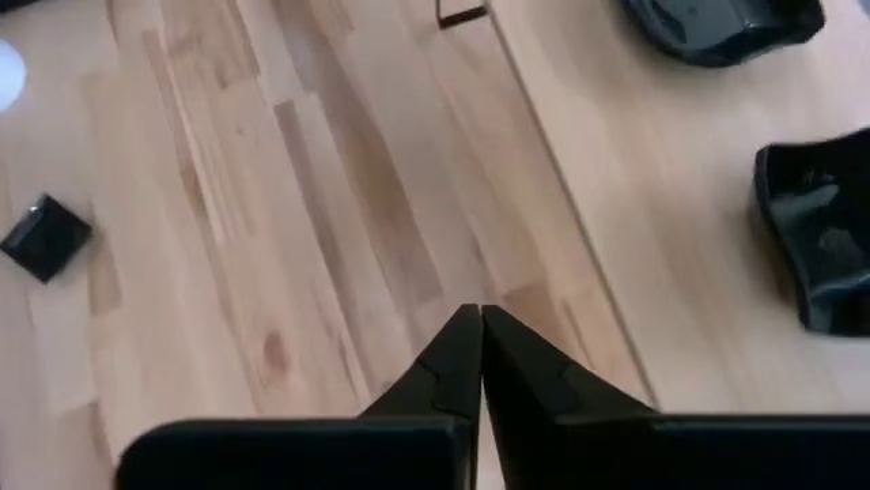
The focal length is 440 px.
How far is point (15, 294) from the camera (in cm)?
40.1
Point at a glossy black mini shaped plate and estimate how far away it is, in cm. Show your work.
Location: (813, 174)
Endpoints: (812, 143), (812, 330)
Span in pixels = 330 - 143 = 187 px
Actual span ≈ 8.5 cm
Depth = focal length · actual span / span in pixels = 440 · 8.5 / 187 = 20.0 cm
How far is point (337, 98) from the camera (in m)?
0.423
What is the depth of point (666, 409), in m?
0.210
